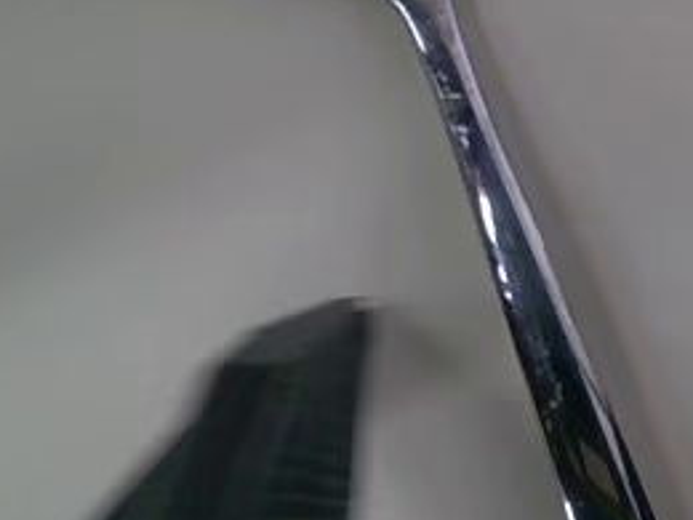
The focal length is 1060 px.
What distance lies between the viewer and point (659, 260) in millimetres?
102

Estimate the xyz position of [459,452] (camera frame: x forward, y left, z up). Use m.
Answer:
(0.101, -0.011, -0.019)

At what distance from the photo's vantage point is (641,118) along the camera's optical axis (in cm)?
10.4

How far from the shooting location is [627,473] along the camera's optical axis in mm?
92

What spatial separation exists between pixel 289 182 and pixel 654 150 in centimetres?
3.7

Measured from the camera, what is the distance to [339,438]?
0.084m

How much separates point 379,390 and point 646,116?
0.038 metres

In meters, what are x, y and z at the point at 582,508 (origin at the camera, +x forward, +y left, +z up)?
(0.092, -0.021, -0.022)

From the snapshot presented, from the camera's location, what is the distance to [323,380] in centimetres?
8.3

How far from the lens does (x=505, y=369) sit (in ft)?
0.336

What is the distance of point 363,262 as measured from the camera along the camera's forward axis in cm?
10.6

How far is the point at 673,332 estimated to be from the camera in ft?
0.332

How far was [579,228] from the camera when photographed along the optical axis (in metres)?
0.104

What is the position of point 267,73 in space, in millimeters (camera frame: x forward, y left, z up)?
(111, 8, 19)

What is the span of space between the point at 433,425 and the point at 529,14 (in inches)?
1.68
